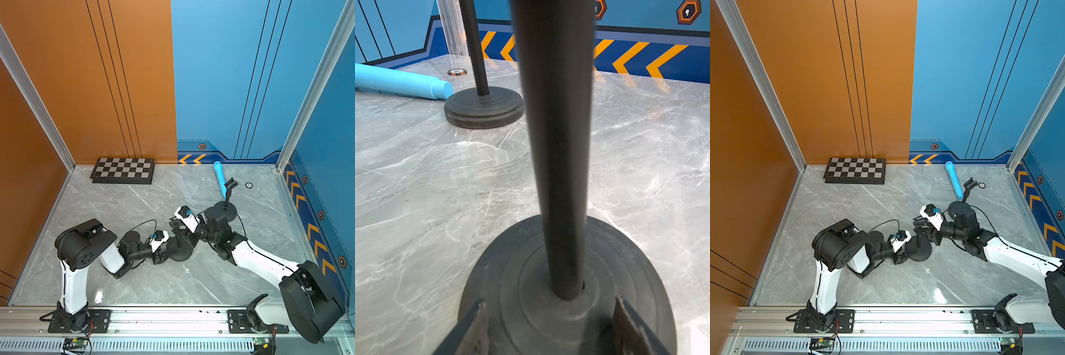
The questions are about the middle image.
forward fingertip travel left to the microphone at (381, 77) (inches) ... 12.6
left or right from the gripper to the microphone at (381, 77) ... left
